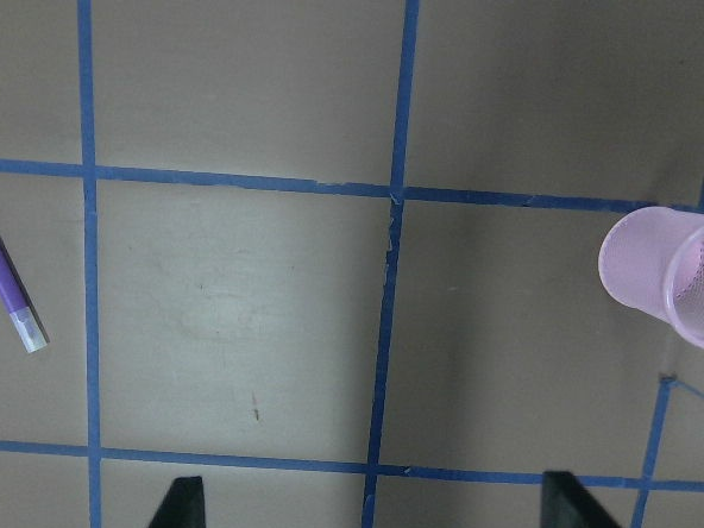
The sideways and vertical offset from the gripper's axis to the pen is 273 mm left and 36 mm up.
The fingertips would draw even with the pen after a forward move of 280 mm.
